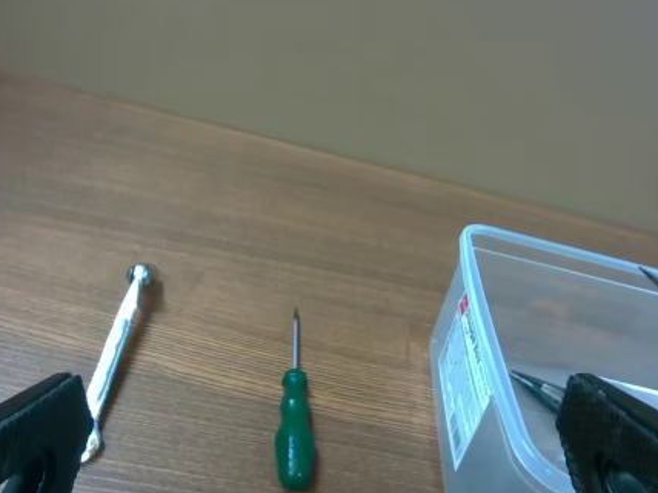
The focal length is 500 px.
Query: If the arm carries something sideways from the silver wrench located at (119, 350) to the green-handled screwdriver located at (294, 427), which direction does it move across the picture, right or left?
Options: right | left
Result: right
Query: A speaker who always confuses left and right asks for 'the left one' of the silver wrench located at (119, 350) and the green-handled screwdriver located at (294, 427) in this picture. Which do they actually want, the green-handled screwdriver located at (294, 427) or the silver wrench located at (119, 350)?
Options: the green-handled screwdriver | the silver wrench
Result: the green-handled screwdriver
